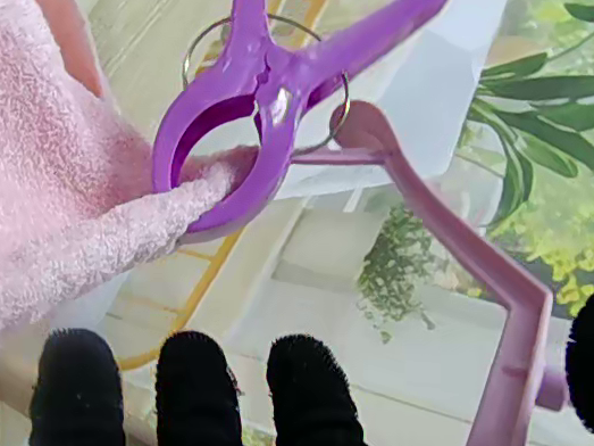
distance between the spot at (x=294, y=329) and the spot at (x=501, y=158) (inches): 7.9
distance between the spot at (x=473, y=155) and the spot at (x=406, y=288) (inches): 4.9
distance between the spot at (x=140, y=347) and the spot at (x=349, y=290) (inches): 6.4
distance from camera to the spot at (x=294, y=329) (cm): 43.0
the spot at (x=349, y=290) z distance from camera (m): 0.440
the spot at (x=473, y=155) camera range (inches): 19.1
